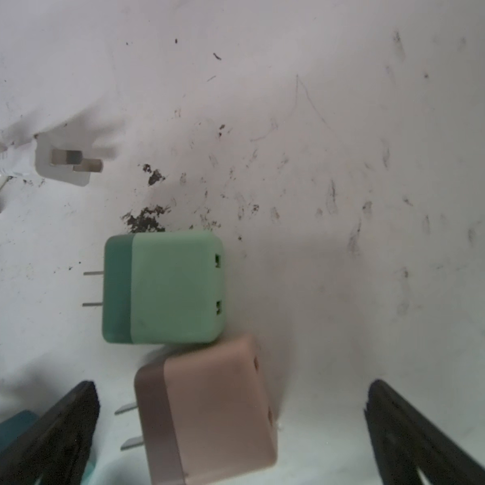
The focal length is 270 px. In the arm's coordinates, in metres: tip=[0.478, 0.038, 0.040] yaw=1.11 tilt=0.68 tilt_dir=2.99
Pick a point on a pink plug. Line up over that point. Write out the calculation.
Pink plug: pixel (214, 419)
Going straight down, the gripper lands at: (230, 391)
Gap right in the picture ≈ -0.005 m
Gap up in the picture ≈ -0.009 m
Picture right, in the arm's axes = (cos(yaw), sin(yaw)) = (cos(1.11), sin(1.11)) = (0.445, 0.896)
Picture up, in the arm's axes = (-sin(yaw), cos(yaw)) = (-0.896, 0.445)
Move = gap right × picture right + gap up × picture up = -0.005 × (0.445, 0.896) + (-0.009) × (-0.896, 0.445) = (0.006, -0.008) m
Target = tip + move = (0.478, 0.038) + (0.006, -0.008) = (0.484, 0.030) m
Distance to move = √(0.006² + (-0.008)²) = 0.010 m
Lined up already (within 0.02 m)? 0.010 < 0.02, so yes
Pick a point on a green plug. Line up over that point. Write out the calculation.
Green plug: pixel (173, 285)
Going straight down, the gripper lands at: (230, 391)
Gap right in the picture ≈ -0.021 m
Gap up in the picture ≈ 0.034 m
Picture right, in the arm's axes = (cos(yaw), sin(yaw)) = (cos(1.11), sin(1.11)) = (0.445, 0.896)
Picture up, in the arm's axes = (-sin(yaw), cos(yaw)) = (-0.896, 0.445)
Move = gap right × picture right + gap up × picture up = -0.021 × (0.445, 0.896) + 0.034 × (-0.896, 0.445) = (-0.040, -0.004) m
Target = tip + move = (0.478, 0.038) + (-0.040, -0.004) = (0.438, 0.034) m
Distance to move = √((-0.040)² + (-0.004)²) = 0.040 m
Lined up already (within 0.02 m)? 0.040 ≥ 0.02, so no
